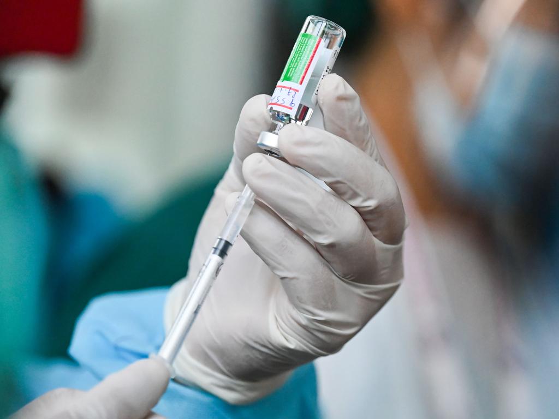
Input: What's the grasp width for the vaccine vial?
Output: 1.2 cm
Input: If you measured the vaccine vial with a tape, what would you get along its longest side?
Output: 4.5 cm
